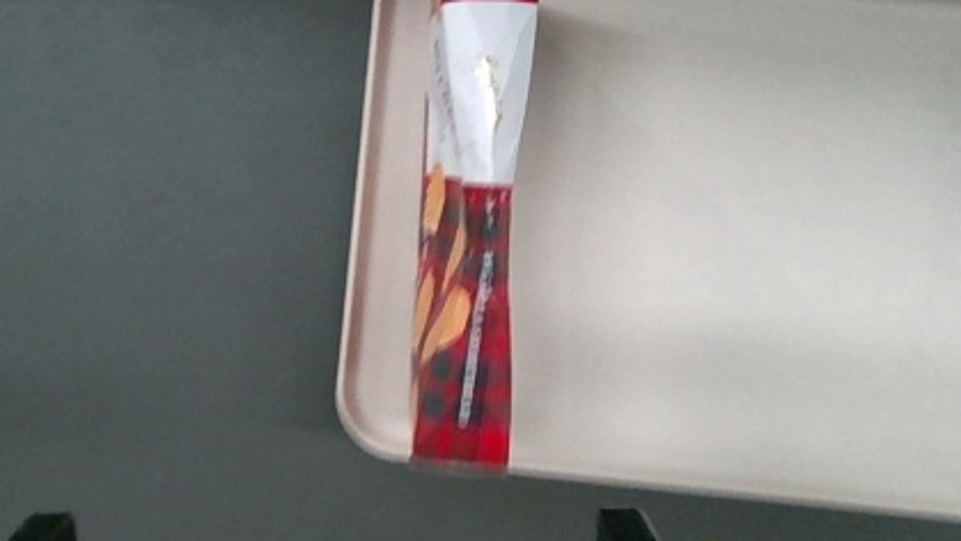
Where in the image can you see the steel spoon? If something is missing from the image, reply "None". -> None
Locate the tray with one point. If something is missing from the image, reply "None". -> (x=801, y=246)
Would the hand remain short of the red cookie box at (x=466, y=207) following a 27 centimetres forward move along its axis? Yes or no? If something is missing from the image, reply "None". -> no
